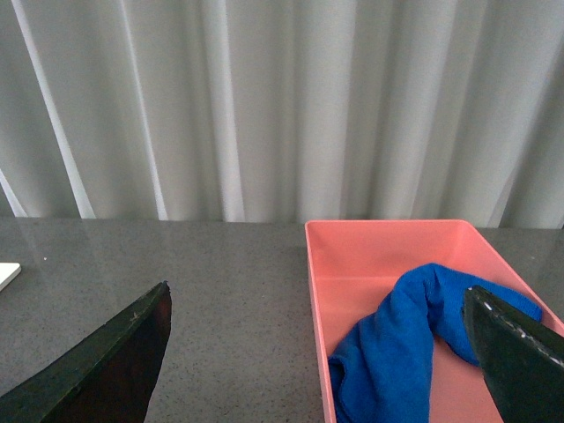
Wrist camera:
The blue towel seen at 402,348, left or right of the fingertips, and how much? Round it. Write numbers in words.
right by four inches
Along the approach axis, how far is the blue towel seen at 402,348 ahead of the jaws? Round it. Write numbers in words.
six inches
